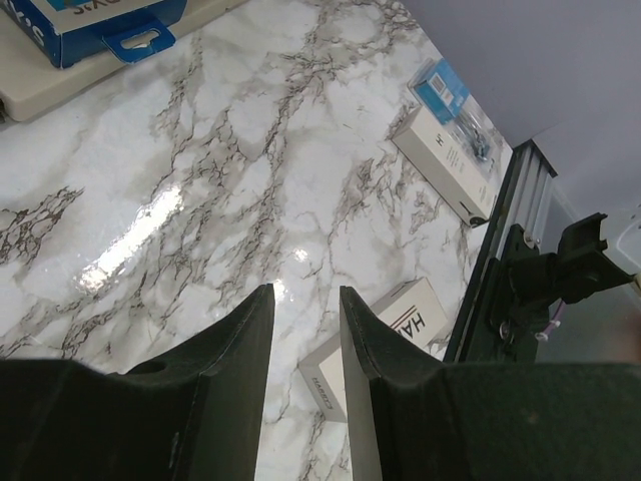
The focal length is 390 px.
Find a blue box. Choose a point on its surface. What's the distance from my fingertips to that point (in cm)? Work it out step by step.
Where the fingertips would meet: pixel (306, 294), depth: about 14.9 cm
Blue box: pixel (439, 87), depth: about 55.8 cm
Ahead = object depth - fingertip depth = 55.8 - 14.9 = 40.9 cm
Right of the fingertips: about 17.2 cm
Down from the fingertips: about -24.4 cm
Straight-line distance = sqrt(ahead^2 + right^2 + down^2) = sqrt(40.9^2 + 17.2^2 + (-24.4)^2) = 50.6 cm
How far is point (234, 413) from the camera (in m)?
0.085
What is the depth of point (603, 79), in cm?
61.3
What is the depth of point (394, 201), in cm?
47.2
